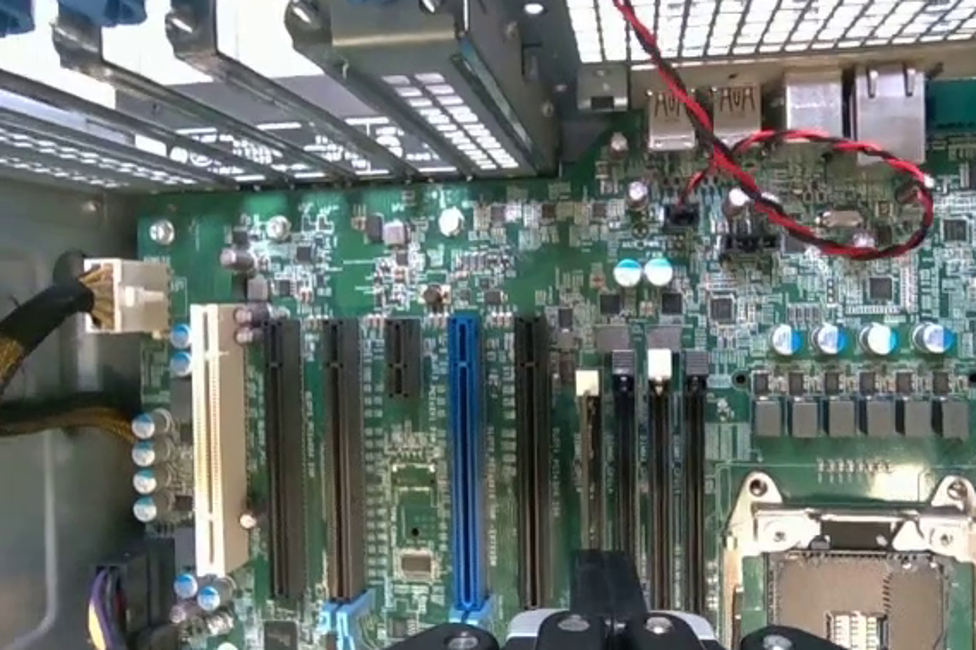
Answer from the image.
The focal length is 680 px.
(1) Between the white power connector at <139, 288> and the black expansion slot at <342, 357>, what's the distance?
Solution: 6.7 cm
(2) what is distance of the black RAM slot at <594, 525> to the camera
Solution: 20.8 cm
